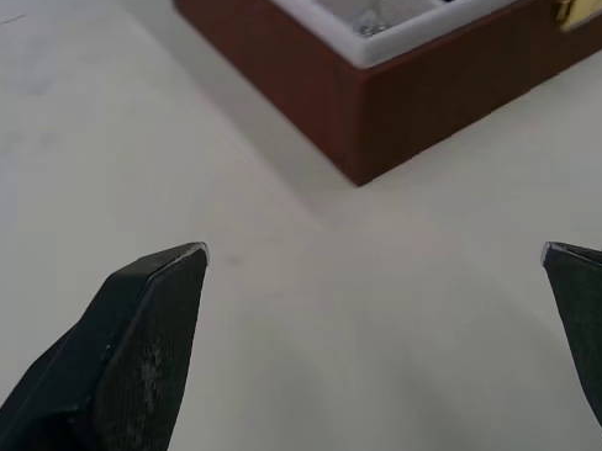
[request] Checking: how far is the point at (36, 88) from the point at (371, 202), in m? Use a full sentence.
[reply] The real-world distance between the point at (36, 88) and the point at (371, 202) is approximately 0.177 m.
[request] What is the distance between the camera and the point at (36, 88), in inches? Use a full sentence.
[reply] The camera is separated from the point at (36, 88) by 9.6 in.
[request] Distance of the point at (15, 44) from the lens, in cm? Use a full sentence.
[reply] The point at (15, 44) appears at a camera distance of 26.7 cm.
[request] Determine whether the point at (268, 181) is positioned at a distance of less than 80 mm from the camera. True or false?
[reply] false
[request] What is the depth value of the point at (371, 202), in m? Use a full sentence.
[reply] Along the camera's viewing axis, the point at (371, 202) is 0.184 m out.
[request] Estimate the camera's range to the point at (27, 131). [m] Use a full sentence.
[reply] The camera sees the point at (27, 131) at a depth of 0.223 m.
